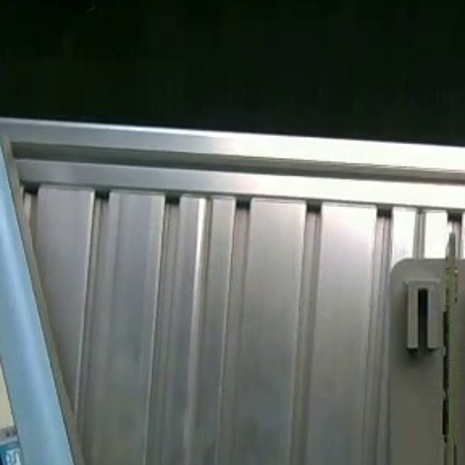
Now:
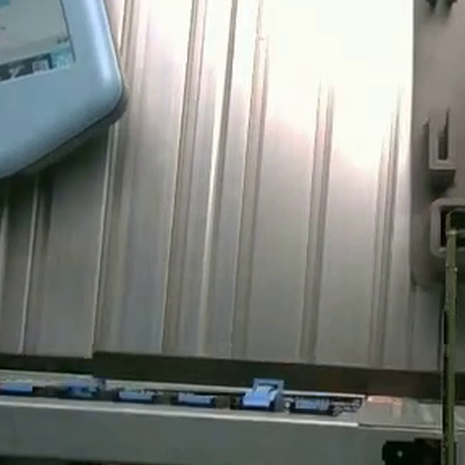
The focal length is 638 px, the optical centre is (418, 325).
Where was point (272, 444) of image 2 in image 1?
out of view
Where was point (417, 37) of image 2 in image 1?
[395, 389]
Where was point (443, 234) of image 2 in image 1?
out of view
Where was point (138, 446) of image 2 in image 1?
out of view
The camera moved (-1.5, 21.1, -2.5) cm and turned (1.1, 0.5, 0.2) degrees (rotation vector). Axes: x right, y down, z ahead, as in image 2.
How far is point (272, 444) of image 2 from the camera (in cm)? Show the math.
Same point in image 1: out of view, so can't triangulate
Depth ≈ 19.7 cm
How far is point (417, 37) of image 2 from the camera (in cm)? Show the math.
Same point in image 1: (395, 389)
Lens distortion: small
Corrected for the turn = (395, 389) rotated by (-1.1, -0.5, -0.2) degrees = (390, 402)
Parallax in y = 402 - 37 = 365 px
Pixels from centre = 402 - 325 = 77 px
Depth = (focal length × move down - pixels from centre × move ahead) / parallax = (638 × 21.1 - 77 × (-2.5)) / 365 = (13461.8 - (-192.5)) / 365 = 13654.3 / 365 = 37.4 cm
